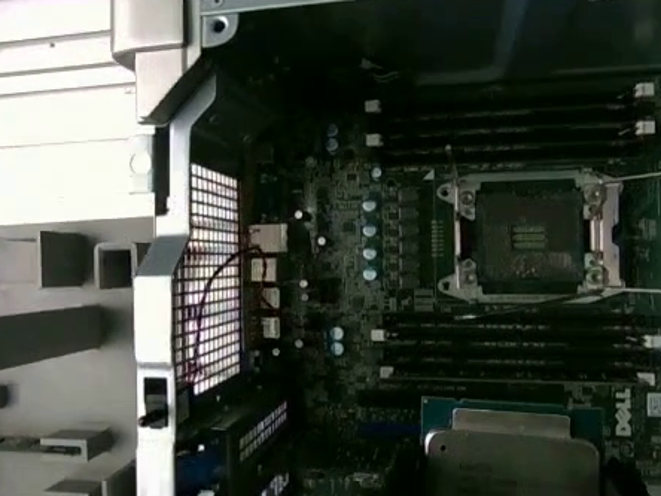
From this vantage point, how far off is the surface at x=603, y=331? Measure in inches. It's about 12.5 inches away.
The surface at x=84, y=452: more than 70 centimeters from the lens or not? Nope
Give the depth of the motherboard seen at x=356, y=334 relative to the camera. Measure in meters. It's about 0.349 meters away.
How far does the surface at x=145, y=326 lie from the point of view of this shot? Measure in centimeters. Roughly 22.1 centimeters from the viewpoint.
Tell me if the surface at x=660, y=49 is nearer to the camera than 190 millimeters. Nope
